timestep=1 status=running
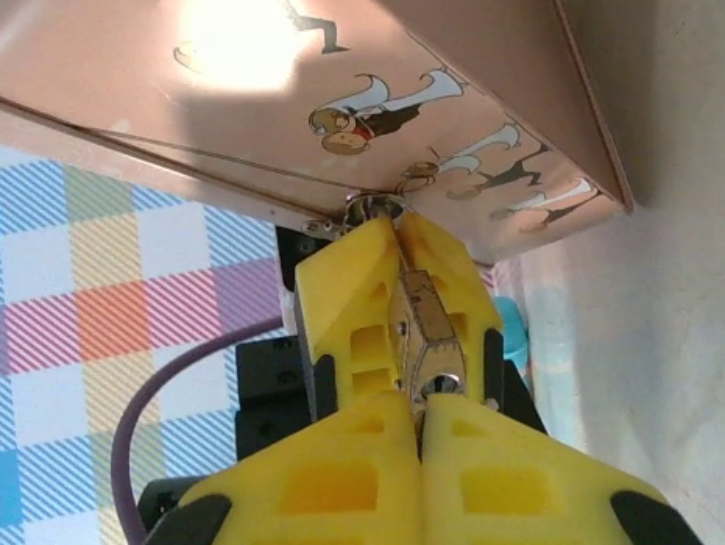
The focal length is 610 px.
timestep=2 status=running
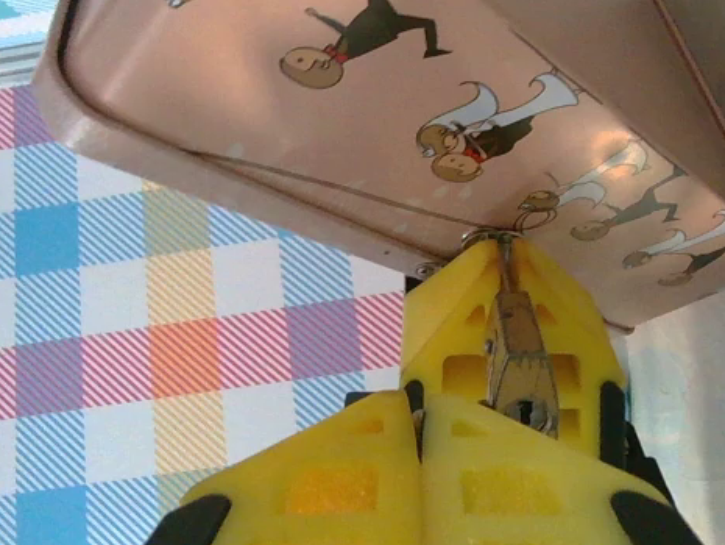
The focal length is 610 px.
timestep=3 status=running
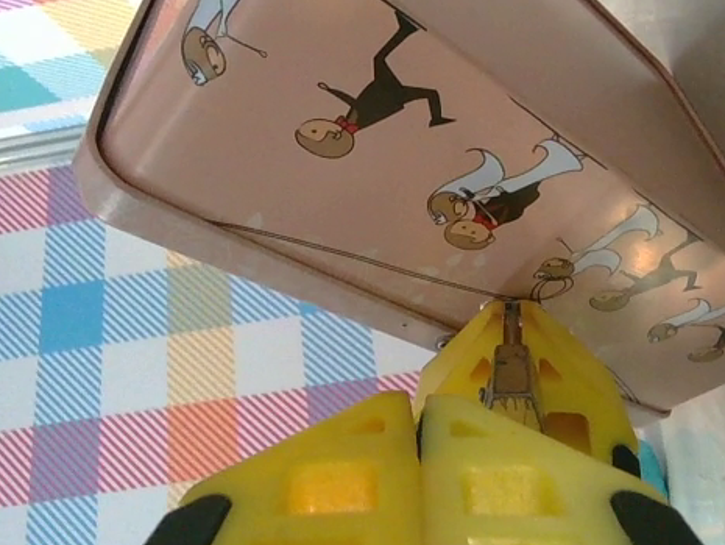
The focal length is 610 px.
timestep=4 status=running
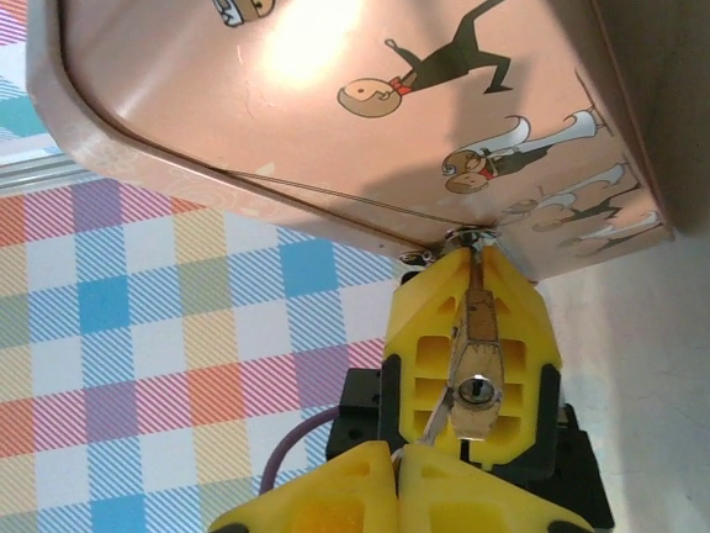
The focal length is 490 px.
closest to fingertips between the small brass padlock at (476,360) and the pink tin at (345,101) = small brass padlock
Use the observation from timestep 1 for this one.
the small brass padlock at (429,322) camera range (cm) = 14
